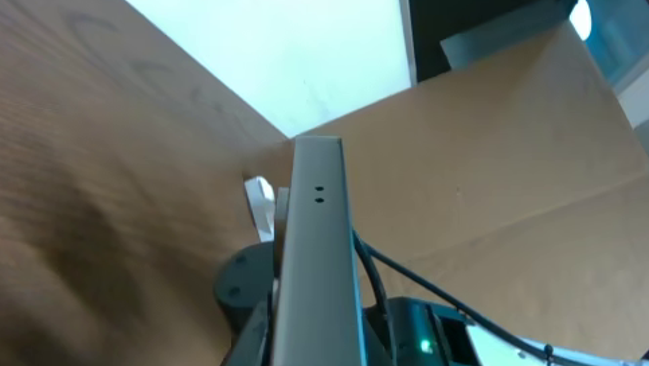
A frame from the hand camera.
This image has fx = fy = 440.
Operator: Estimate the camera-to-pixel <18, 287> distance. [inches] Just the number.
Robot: 10.8
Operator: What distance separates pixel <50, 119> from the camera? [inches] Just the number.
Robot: 14.0
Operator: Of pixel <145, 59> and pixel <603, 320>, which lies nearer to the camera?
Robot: pixel <145, 59>
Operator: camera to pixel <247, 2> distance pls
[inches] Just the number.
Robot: 25.6
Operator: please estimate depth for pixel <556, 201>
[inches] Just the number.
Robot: 38.9
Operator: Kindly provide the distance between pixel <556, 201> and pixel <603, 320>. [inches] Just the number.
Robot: 10.4
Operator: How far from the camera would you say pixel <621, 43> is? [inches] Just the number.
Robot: 112.5
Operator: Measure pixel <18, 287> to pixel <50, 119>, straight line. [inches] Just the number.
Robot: 5.8
